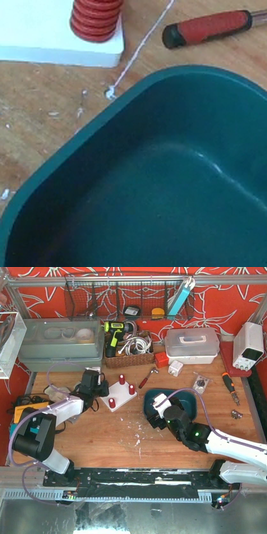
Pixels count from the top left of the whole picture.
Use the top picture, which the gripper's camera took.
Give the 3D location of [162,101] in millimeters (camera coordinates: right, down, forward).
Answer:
(15, -17, 258)

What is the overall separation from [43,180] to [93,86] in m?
0.12

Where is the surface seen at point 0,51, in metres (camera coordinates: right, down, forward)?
(-0.080, -0.050, 0.302)

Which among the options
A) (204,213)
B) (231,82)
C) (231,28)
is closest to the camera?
(231,82)

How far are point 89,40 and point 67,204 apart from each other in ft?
0.35

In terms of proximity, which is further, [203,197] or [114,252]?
[203,197]

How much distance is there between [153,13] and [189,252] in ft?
0.57

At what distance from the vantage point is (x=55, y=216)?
0.809ft

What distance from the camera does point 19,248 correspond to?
220 mm

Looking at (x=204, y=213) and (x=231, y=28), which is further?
(x=231, y=28)

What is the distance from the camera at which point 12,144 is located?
0.28m

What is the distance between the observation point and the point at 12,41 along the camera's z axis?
299mm

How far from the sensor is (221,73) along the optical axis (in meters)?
0.25

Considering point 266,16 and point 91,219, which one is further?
point 266,16

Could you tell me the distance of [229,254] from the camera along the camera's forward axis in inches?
10.75

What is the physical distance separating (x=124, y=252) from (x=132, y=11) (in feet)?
0.57

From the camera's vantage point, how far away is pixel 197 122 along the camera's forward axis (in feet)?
0.91

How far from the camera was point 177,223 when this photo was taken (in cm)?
27.6

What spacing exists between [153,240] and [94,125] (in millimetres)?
80

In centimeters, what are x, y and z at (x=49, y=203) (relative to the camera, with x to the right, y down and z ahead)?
(-3.7, 3.0, 22.8)

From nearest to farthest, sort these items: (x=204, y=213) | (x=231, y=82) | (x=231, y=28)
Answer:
(x=231, y=82)
(x=204, y=213)
(x=231, y=28)

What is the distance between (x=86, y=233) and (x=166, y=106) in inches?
3.01

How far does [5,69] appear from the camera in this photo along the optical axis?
0.31m
